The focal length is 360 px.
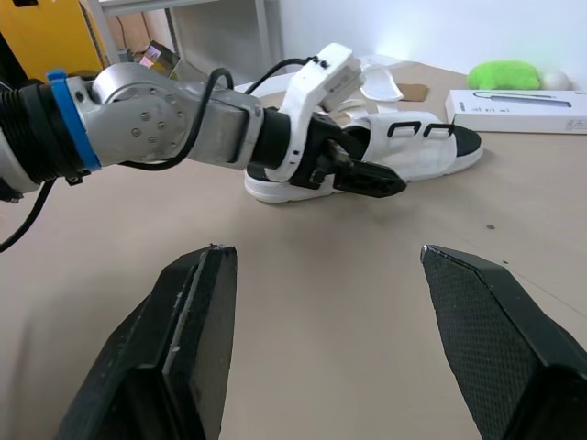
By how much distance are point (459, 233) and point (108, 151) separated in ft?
0.940

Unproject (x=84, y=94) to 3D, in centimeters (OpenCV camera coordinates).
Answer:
(-13.0, -7.8, 22.5)

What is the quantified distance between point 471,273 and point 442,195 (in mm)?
314

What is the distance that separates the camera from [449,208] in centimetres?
34.8

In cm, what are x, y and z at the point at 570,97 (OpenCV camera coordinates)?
(41.5, -18.1, 53.1)

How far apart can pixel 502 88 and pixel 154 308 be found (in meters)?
0.698

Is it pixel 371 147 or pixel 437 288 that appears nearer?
pixel 437 288

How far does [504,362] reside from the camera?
63 mm

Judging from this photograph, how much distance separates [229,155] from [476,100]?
43.7 cm

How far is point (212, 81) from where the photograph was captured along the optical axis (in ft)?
0.848

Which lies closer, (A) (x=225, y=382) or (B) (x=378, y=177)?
(A) (x=225, y=382)

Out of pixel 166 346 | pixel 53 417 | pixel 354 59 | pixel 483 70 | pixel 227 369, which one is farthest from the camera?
pixel 483 70

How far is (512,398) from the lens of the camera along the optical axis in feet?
0.201

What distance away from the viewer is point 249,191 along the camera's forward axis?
14.76 inches

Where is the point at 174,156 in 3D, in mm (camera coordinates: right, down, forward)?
(-86, -46, 264)

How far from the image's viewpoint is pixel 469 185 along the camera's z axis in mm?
378

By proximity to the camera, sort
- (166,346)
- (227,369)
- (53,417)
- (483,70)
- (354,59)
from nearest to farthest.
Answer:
(166,346)
(227,369)
(53,417)
(354,59)
(483,70)

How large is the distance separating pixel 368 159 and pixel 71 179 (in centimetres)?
25.7

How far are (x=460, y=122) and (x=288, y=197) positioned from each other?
31.2cm

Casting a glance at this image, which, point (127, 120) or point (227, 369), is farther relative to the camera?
point (127, 120)

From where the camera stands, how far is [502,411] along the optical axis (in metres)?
0.064

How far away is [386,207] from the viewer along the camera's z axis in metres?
0.353

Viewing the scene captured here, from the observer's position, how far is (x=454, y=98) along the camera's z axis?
1.823ft
